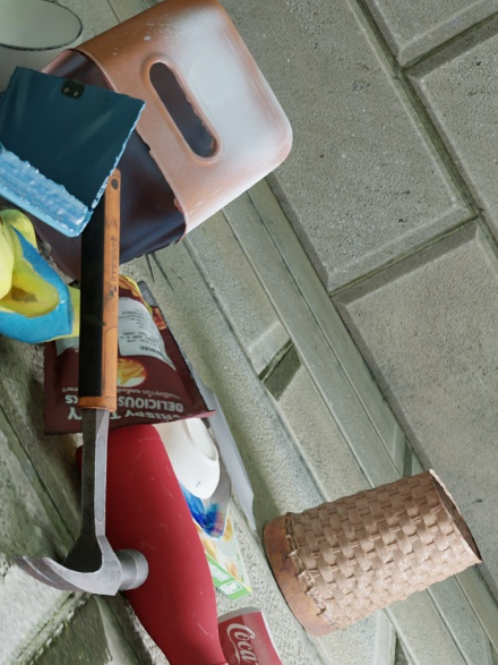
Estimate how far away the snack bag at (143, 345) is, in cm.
89.6
